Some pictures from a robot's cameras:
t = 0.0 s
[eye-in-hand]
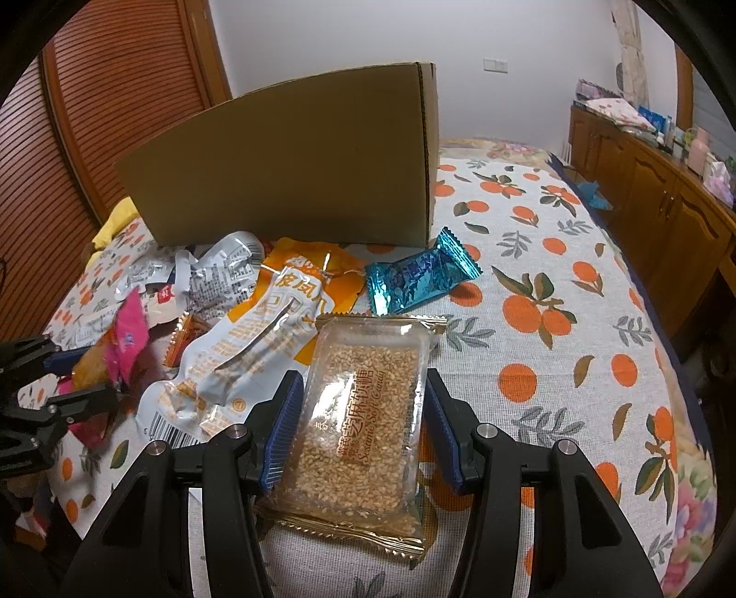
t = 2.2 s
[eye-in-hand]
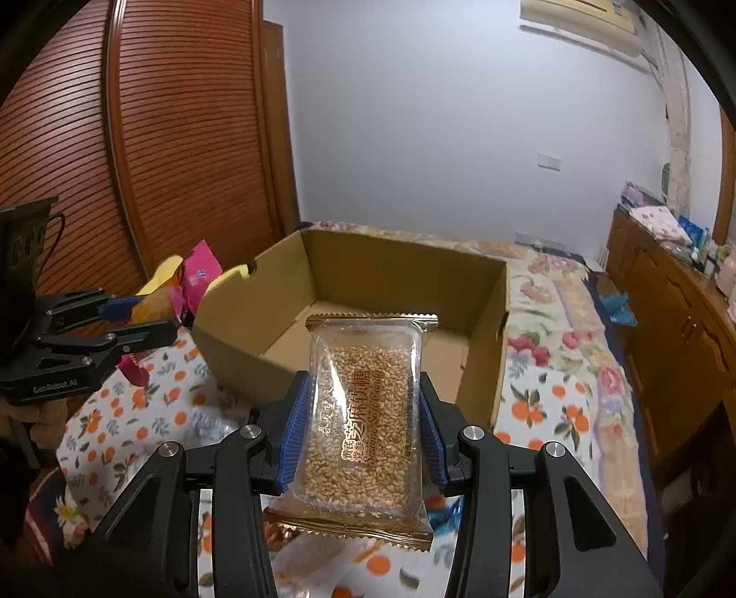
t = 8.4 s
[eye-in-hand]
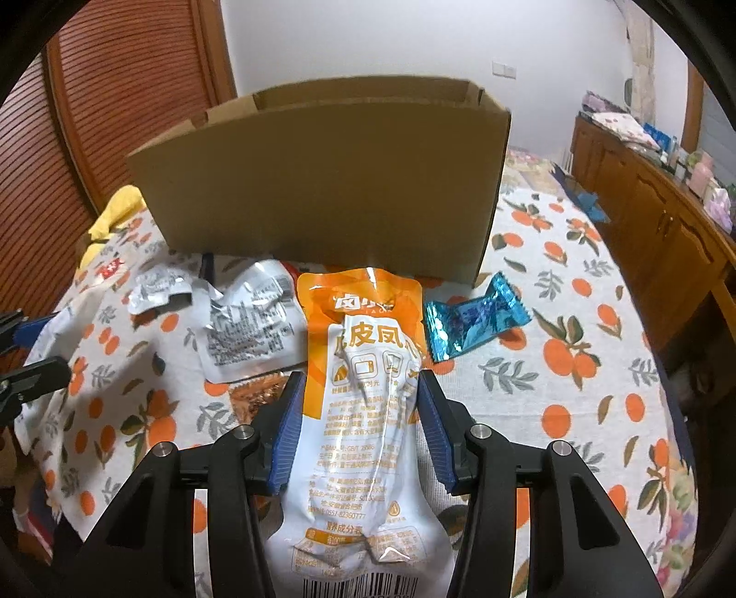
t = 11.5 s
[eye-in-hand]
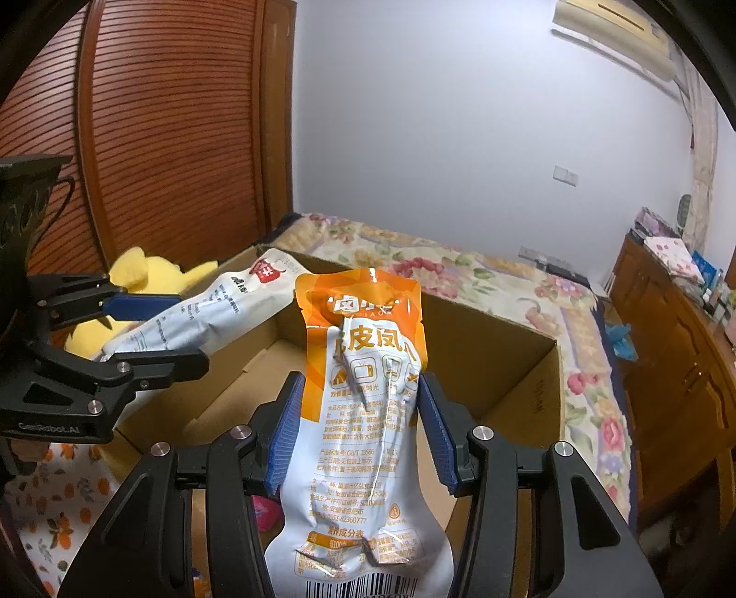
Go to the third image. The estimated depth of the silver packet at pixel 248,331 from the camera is 15 centimeters.
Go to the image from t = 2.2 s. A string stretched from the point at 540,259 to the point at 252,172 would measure 136 centimeters.
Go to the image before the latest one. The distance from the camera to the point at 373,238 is 18 centimeters.
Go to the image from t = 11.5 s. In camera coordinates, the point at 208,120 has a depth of 71 centimeters.
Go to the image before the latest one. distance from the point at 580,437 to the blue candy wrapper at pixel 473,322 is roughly 10 centimeters
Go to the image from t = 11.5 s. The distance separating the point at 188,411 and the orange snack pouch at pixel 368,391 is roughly 23 centimeters.
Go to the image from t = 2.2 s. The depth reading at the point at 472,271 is 33 centimeters.
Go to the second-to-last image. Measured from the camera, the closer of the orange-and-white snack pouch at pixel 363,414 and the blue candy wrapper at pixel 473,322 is the orange-and-white snack pouch.
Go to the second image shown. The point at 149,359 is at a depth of 37 centimeters.
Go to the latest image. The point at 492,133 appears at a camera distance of 135 centimeters.
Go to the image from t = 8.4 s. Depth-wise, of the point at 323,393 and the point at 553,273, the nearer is the point at 323,393.
